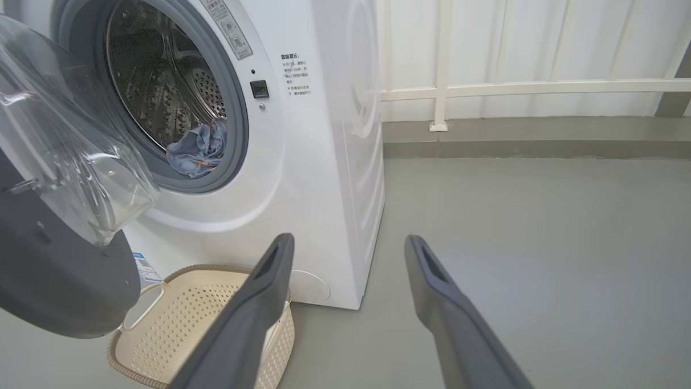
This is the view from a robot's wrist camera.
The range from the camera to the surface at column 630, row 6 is 77.0 centimeters.
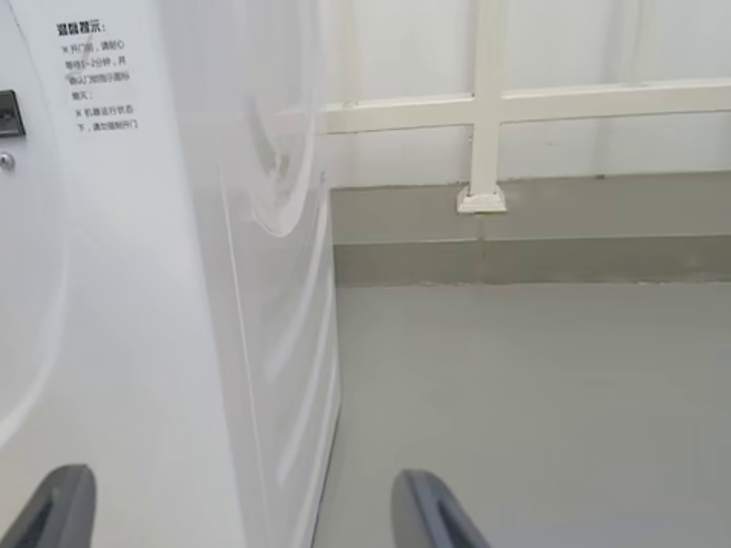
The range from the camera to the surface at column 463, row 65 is 104.4 centimeters.
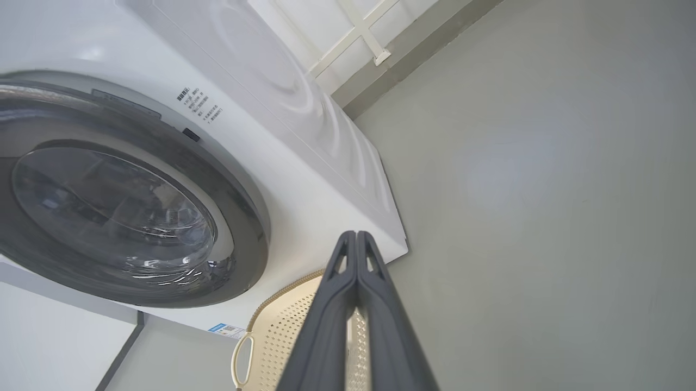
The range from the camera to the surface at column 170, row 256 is 52.0 centimeters.
